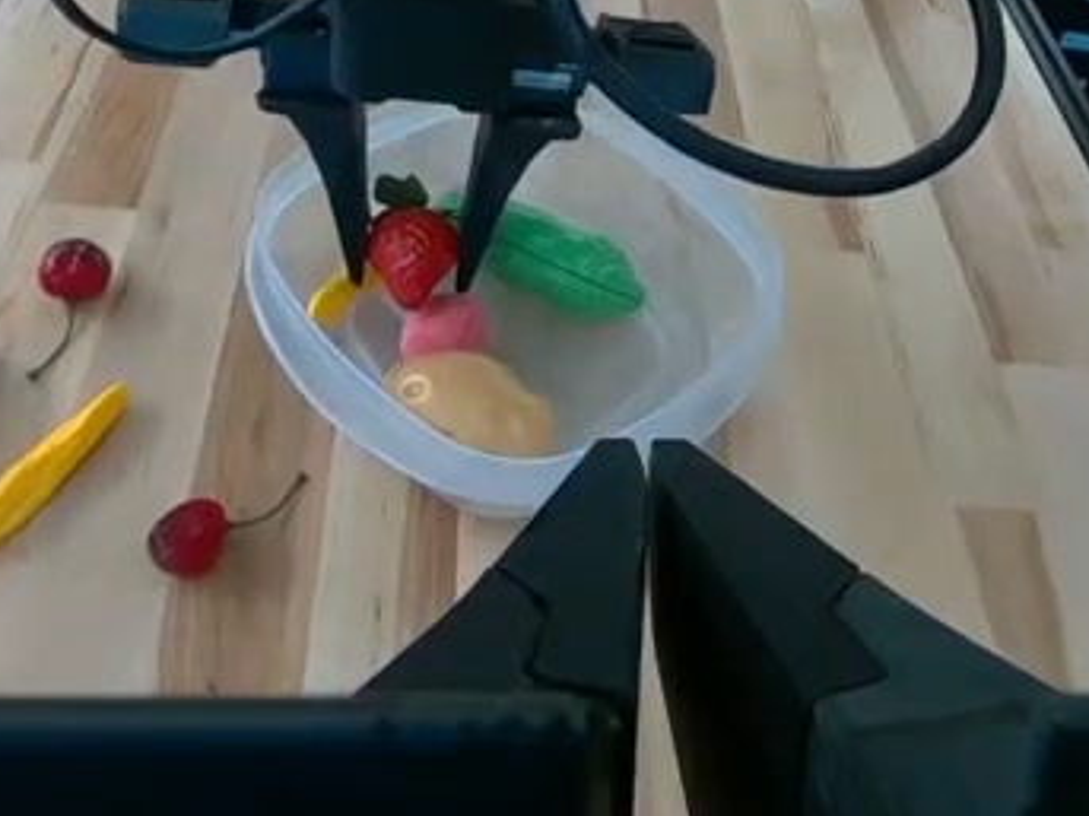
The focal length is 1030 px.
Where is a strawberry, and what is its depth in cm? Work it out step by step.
Position in the image: (414, 239)
Endpoints: (369, 244), (455, 244)
Apparent size = 455 − 369 = 86 px
Real size ≈ 3.0 cm
Distance = focal length × real size / apparent size = 1030 × 3.0 / 86 = 35.9 cm
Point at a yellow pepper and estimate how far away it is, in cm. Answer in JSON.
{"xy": [4, 509], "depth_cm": 31.7}
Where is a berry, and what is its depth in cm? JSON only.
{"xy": [74, 268], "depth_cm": 36.9}
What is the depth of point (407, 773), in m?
0.034
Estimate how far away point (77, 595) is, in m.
0.313
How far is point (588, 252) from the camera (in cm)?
39.2
